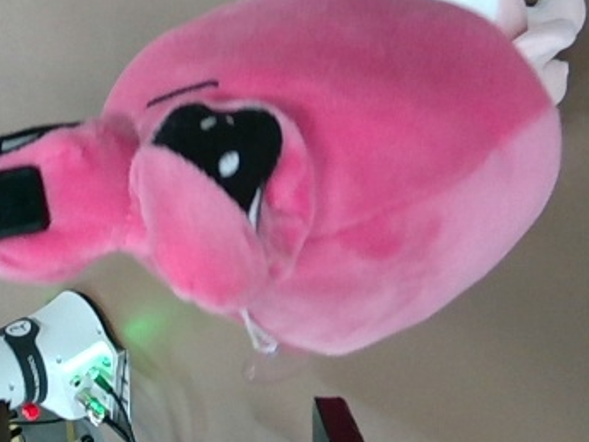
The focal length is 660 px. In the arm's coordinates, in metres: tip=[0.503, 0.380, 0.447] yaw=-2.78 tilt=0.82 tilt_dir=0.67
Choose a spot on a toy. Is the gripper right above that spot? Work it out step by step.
Toy: pixel (371, 161)
Going straight down, the gripper lands at: (318, 318)
Gap right in the picture ≈ 0.001 m
Gap up in the picture ≈ 0.047 m
Picture right, in the arm's axes = (cos(yaw), sin(yaw)) = (cos(-2.78), sin(-2.78)) = (-0.935, -0.354)
Picture up, in the arm's axes = (-sin(yaw), cos(yaw)) = (0.354, -0.935)
Move = gap right · picture right + gap up · picture up = 0.001 · (-0.935, -0.354) + 0.047 · (0.354, -0.935) = (0.016, -0.044) m
Target = tip + move = (0.503, 0.380) + (0.016, -0.044) = (0.519, 0.336) m
Distance to move = √(0.016² + (-0.044)²) = 0.047 m
Lined up (within 0.02 m)? 0.047 ≥ 0.02, so no
